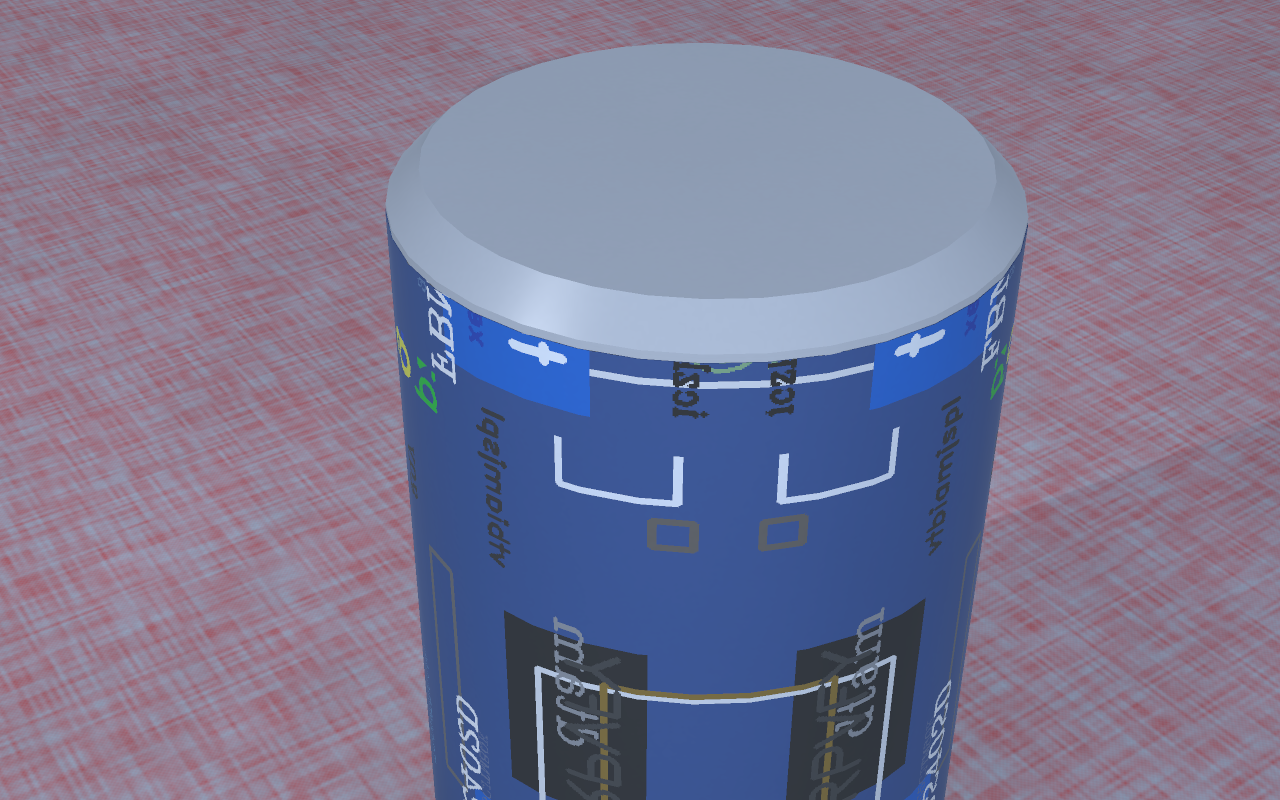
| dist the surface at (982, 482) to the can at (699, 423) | 4.6 cm |
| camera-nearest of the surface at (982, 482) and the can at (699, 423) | the can at (699, 423) |
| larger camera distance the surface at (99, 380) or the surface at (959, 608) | the surface at (99, 380) |
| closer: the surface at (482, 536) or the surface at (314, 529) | the surface at (482, 536) |
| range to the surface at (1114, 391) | 36.0 cm |
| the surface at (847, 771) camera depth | 21.1 cm |
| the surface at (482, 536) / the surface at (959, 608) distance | 6.0 cm |
